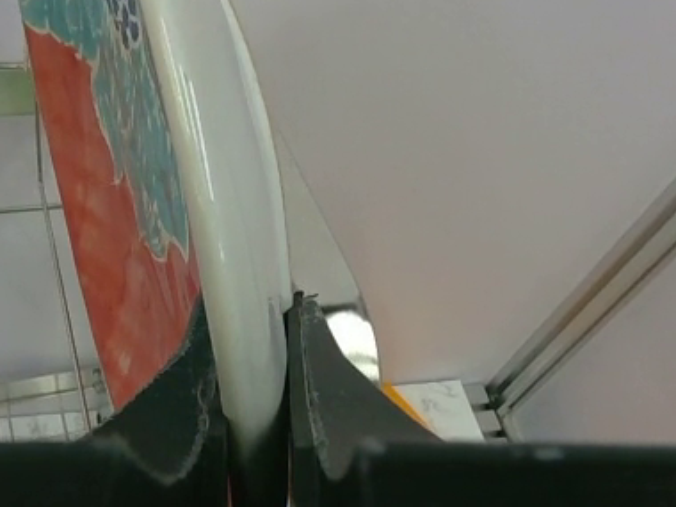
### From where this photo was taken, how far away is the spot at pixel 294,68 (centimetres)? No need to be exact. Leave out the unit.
35

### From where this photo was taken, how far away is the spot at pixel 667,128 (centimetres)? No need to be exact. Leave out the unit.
48

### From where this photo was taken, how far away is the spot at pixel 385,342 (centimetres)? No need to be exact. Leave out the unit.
62

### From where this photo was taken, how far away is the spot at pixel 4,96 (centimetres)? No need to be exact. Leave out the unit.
30

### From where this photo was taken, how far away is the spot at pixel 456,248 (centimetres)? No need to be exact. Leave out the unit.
53

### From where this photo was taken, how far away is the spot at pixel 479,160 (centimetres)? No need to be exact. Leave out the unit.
46

